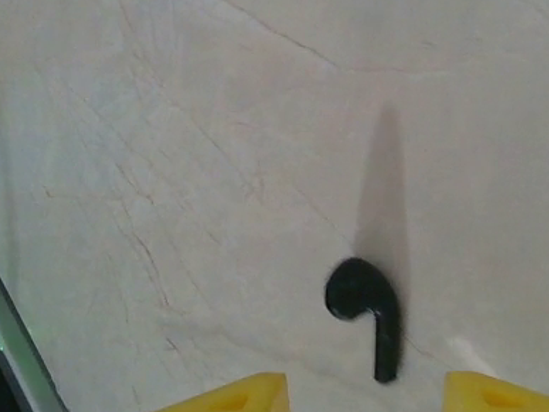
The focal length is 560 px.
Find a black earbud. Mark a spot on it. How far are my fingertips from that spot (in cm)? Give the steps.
Where the fingertips would meet: pixel (364, 401), depth ≈ 9.3 cm
Black earbud: pixel (359, 289), depth ≈ 13.6 cm
Forward = object depth - fingertip depth = 13.6 - 9.3 = 4.3 cm
Right of the fingertips ≈ 0.0 cm
Down from the fingertips ≈ -1.1 cm
Distance = √(forward² + right² + down²) = √(4.3² + 0.0² + (-1.1)²) = 4.4 cm
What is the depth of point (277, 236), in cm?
15.9
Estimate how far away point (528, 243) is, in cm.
12.2
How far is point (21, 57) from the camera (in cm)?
22.3
